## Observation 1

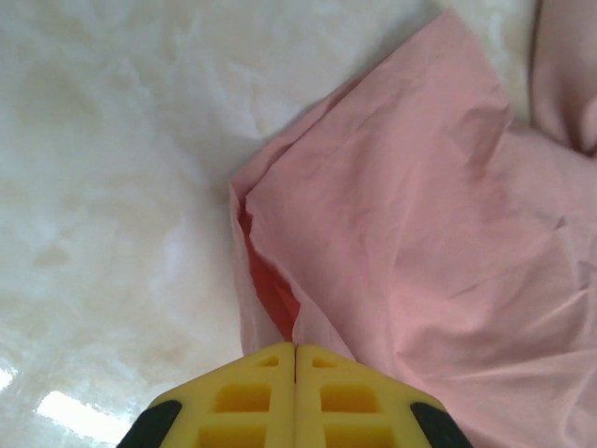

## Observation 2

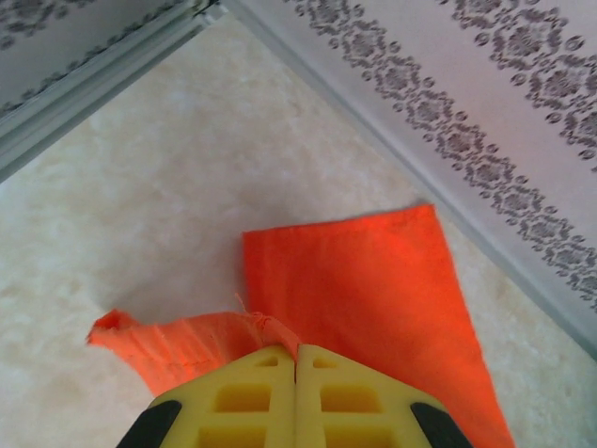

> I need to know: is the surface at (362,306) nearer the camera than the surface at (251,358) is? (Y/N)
N
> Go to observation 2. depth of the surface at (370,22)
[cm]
It's 43.7 centimetres away.
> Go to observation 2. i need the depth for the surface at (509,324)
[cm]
Somewhere near 54.5 centimetres.
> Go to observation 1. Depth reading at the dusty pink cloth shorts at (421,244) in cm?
Maybe 22.6 centimetres.
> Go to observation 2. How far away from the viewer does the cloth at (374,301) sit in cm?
It's 44.6 centimetres away.
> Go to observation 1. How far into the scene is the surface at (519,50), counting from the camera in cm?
27.5 centimetres.
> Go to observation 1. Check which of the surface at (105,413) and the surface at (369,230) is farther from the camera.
The surface at (369,230) is the more distant one.
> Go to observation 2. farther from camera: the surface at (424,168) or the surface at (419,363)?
The surface at (424,168) is farther.
